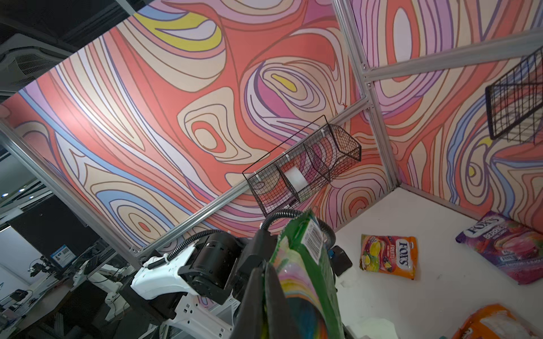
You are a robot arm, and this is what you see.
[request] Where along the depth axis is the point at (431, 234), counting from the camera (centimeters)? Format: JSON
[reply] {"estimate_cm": 59.2}
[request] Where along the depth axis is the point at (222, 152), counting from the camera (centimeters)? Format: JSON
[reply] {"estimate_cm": 67.3}
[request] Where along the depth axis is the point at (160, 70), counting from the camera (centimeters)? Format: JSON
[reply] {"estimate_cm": 57.2}
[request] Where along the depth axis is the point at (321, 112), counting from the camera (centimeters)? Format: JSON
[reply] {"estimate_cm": 70.9}
